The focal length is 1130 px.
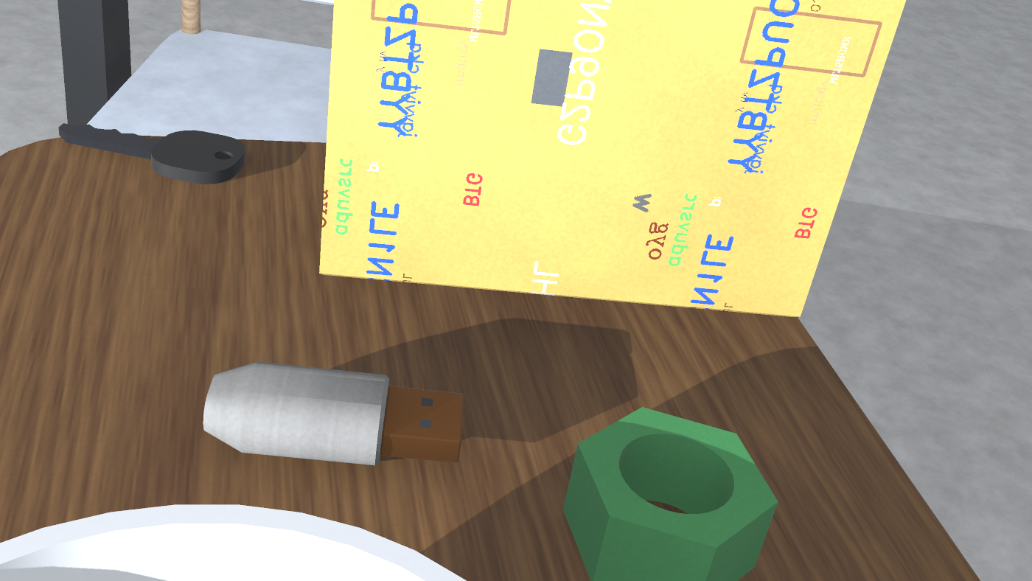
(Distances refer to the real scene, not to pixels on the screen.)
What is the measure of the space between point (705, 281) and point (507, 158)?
0.048 metres

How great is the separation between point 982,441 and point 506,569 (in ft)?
6.356

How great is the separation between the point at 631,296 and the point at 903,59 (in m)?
3.621

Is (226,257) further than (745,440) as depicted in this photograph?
Yes

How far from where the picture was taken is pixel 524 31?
0.192 m

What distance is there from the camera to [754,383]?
20.7 cm

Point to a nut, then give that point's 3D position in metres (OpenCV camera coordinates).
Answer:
(677, 480), at (0.025, 0.029, 0.174)

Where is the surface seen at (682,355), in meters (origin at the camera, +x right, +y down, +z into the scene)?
(0.031, 0.012, 0.211)

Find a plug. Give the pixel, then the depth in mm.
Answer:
[331, 415], 168 mm

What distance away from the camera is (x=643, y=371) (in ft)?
0.674

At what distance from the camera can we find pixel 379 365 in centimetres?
19.6

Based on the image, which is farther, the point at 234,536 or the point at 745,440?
the point at 745,440

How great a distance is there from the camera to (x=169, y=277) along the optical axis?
209 millimetres

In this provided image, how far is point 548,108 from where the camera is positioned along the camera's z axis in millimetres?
200

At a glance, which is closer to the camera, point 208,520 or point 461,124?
point 208,520

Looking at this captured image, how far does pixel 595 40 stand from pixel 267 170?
0.295 feet

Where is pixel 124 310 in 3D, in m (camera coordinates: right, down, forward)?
(-0.069, 0.003, 0.199)

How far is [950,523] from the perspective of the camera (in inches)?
67.94

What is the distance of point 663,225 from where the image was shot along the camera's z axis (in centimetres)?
21.4
